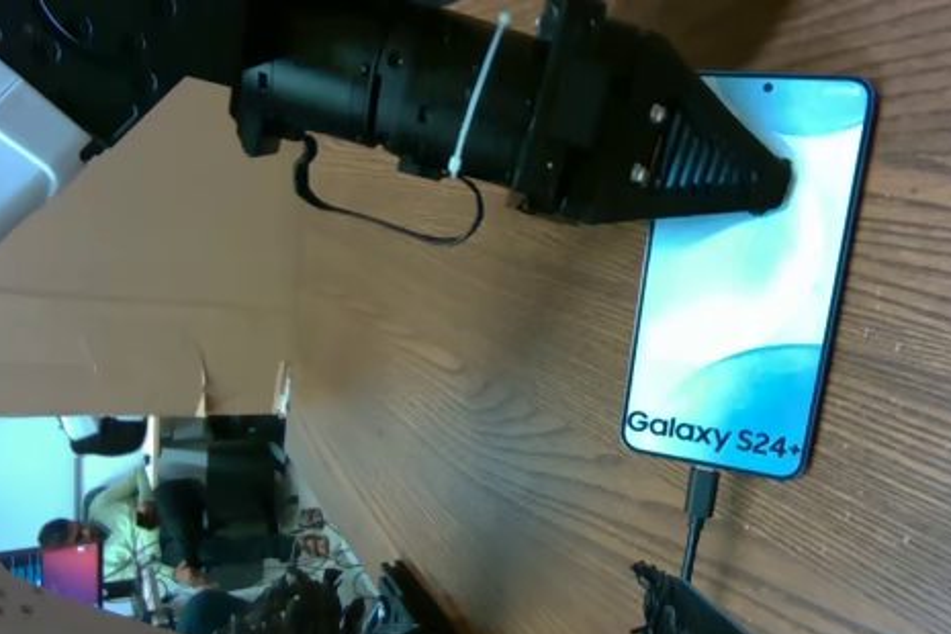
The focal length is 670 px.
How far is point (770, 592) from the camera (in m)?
0.28
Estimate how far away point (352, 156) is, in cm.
70.7
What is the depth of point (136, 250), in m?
0.77
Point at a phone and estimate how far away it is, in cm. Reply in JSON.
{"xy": [741, 285], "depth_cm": 28.5}
